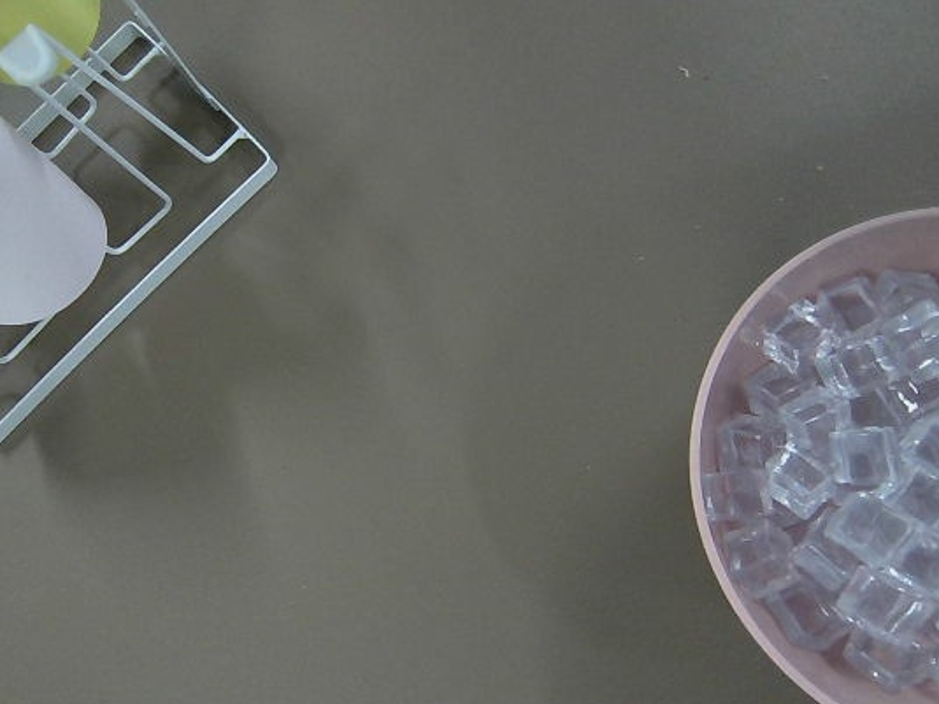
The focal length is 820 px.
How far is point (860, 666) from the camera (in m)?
0.32
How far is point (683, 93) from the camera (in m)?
0.43
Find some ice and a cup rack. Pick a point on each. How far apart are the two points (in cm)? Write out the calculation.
Ice: at (757, 548), depth ≈ 34.0 cm
Cup rack: at (90, 104), depth ≈ 48.6 cm
Gap across the image ≈ 40.5 cm
Depth gap = 48.6 - 34.0 = 14.6 cm
Straight-line distance = √(gap across the image² + depth gap²) = √(40.5² + 14.6²) = 43.1 cm
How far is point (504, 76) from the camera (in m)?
0.45
